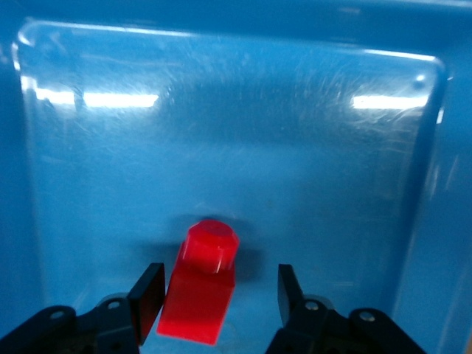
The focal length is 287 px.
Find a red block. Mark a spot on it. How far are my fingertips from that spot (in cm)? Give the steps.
Where the fingertips would meet: pixel (220, 288), depth ≈ 16.4 cm
Red block: pixel (201, 287), depth ≈ 13.1 cm
Ahead = object depth - fingertip depth = 13.1 - 16.4 = -3.3 cm
Right of the fingertips ≈ -0.7 cm
Down from the fingertips ≈ -1.3 cm
Total distance = √(ahead² + right² + down²) = √((-3.3)² + (-0.7)² + (-1.3)²) = 3.6 cm
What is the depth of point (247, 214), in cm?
16.0
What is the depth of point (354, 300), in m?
0.178
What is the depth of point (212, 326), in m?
0.136
